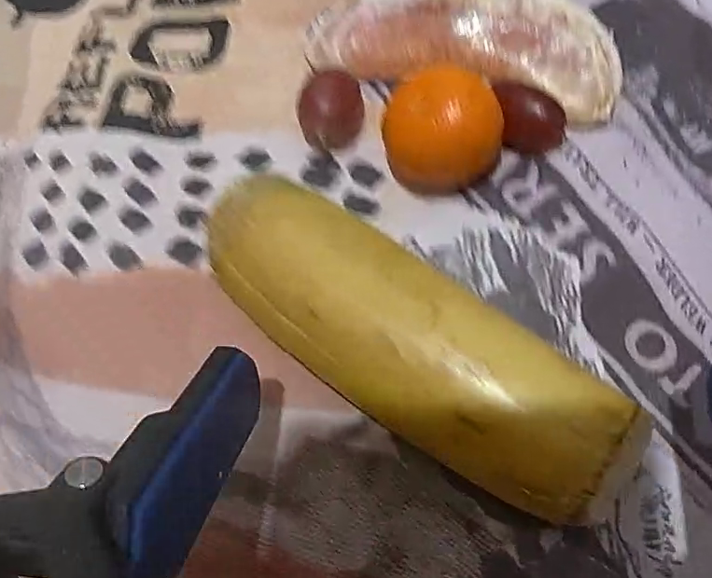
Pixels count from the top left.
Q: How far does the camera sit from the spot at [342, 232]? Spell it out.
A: Thirteen centimetres.
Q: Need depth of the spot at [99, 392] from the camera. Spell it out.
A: Fourteen centimetres.
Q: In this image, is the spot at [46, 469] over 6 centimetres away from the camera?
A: Yes.
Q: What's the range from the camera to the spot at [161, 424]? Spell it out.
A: Nine centimetres.
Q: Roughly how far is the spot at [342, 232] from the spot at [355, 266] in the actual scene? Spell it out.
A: One centimetre.
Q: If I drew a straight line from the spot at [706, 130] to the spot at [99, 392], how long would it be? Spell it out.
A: Twenty-one centimetres.
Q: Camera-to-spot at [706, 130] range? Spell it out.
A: Seventeen centimetres.
